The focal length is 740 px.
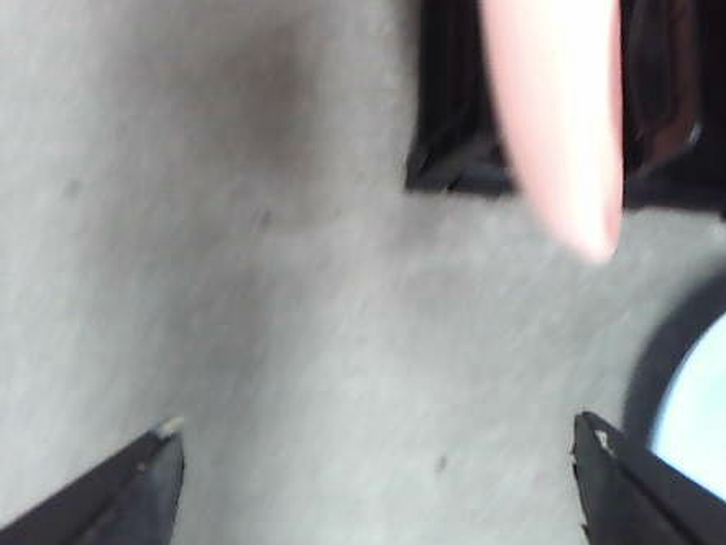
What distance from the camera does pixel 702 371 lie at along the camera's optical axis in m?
0.32

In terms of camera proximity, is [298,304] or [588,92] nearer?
[588,92]

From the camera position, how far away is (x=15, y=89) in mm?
287

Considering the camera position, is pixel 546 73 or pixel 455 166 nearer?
pixel 546 73

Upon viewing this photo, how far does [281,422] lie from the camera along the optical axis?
29.2 cm

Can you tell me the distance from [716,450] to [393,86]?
21.9 cm

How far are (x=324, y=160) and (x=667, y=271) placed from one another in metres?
0.17

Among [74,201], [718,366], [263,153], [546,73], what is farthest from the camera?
[718,366]

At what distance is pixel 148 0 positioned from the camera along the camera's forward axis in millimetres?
306

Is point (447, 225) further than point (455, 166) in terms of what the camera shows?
Yes

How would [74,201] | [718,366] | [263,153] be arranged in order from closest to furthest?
[74,201], [263,153], [718,366]

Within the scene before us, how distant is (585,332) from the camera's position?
0.33 meters

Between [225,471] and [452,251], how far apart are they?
12.9 cm

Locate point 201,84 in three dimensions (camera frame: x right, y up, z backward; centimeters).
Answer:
(-6.6, 7.7, -30.5)

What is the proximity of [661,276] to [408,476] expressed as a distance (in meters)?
0.15

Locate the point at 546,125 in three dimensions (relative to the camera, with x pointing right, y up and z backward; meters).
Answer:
(0.051, 0.041, -0.206)

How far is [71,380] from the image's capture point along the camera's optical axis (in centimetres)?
27.6

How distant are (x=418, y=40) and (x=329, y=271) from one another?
115 millimetres

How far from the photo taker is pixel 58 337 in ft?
0.91

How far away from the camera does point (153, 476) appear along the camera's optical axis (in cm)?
10.9

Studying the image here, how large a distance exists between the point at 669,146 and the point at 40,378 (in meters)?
0.25

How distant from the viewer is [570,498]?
0.32 meters

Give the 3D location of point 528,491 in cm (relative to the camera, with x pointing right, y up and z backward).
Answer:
(6.9, -9.2, -31.4)
